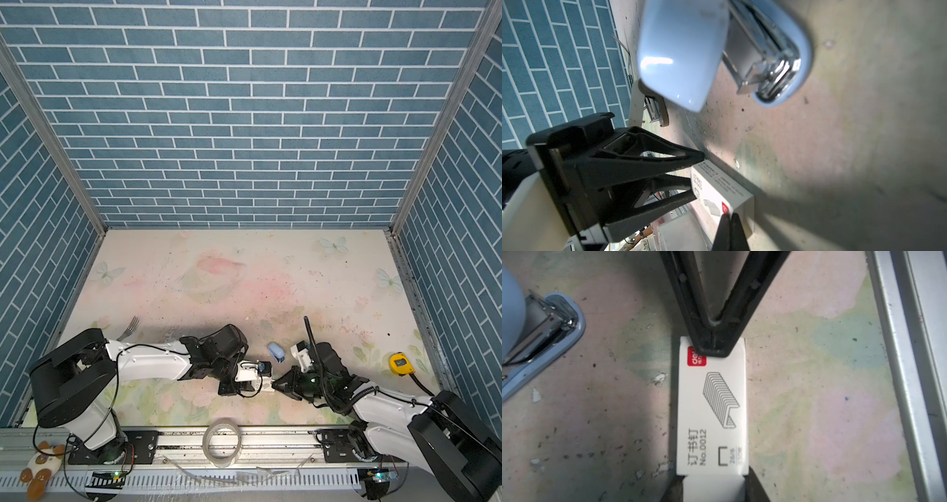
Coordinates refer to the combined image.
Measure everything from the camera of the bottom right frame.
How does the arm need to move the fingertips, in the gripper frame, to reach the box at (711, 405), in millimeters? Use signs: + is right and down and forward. +1, -30, +10
